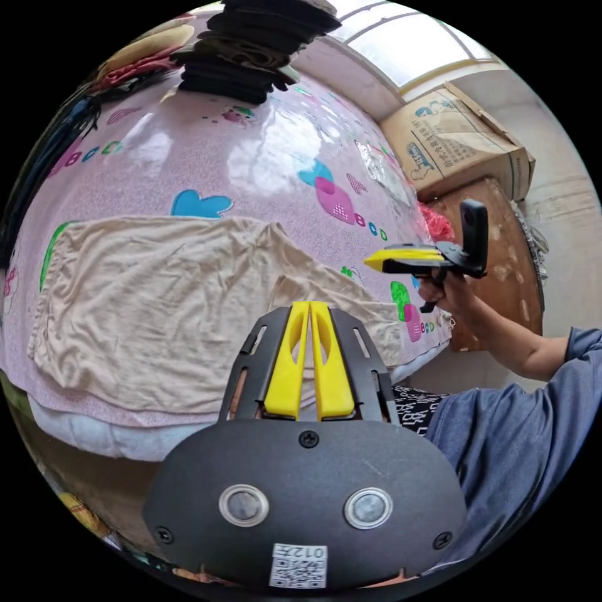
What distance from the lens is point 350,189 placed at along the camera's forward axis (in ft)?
1.336

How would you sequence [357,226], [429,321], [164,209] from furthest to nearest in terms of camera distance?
[429,321]
[357,226]
[164,209]

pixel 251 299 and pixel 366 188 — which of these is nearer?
pixel 251 299

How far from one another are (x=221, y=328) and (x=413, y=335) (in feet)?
1.636

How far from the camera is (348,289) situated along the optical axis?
30.2 centimetres

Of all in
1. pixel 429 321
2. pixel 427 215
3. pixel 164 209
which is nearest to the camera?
pixel 164 209

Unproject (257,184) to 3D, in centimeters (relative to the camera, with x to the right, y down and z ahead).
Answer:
(-7.7, -20.0, 24.7)

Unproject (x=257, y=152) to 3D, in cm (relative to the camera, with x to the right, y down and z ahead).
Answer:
(-9.0, -29.4, 25.7)

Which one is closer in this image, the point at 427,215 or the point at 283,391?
the point at 283,391

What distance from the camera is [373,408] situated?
0.192ft

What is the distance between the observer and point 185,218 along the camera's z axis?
0.573 feet

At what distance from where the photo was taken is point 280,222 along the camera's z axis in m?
0.259

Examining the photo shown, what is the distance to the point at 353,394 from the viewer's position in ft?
0.213

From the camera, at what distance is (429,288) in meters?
0.204

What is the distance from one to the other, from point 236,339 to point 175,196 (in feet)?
0.679

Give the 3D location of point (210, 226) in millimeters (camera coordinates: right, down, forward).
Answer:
(-116, -96, 187)

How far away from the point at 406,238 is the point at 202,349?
0.698 meters

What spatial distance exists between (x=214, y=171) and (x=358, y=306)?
332 millimetres

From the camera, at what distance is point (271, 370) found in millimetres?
74

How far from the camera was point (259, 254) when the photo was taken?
0.219 meters

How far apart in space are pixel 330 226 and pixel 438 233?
85.6cm

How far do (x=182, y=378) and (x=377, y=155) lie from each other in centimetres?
103.7
